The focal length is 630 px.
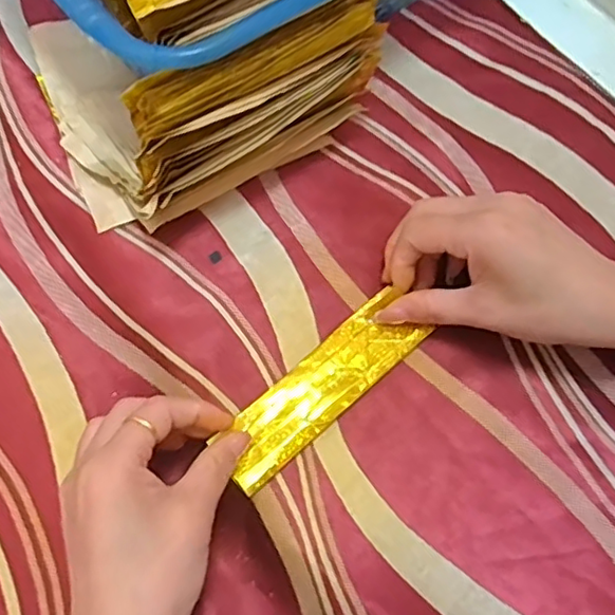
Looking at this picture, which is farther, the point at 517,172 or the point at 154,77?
the point at 517,172

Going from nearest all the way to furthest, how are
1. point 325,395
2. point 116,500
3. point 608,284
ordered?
point 116,500 < point 608,284 < point 325,395

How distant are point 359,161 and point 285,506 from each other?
210 millimetres

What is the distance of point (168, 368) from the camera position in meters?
0.335

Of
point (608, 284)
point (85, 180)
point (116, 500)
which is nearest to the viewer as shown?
point (116, 500)

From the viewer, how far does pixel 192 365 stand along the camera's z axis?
334 millimetres

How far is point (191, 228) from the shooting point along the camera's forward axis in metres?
0.364

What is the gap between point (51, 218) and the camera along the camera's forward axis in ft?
1.235

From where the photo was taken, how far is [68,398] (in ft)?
1.100

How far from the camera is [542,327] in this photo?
29.7cm

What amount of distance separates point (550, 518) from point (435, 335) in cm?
10.6

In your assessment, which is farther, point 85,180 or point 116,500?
point 85,180

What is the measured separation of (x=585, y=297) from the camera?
0.937ft

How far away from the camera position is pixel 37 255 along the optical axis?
1.214ft

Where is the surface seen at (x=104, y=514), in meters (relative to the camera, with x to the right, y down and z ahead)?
(-0.080, 0.082, 0.247)

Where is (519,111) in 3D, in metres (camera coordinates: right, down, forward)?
(0.136, -0.126, 0.402)

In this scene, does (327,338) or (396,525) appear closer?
(396,525)

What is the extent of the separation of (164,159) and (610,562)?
0.289m

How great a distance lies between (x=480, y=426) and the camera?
0.323 metres

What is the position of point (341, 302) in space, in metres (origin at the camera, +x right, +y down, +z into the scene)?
(0.019, -0.003, 0.351)

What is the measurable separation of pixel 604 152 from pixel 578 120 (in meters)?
0.028

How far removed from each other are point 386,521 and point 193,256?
17.7 cm

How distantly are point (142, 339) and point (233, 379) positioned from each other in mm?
56
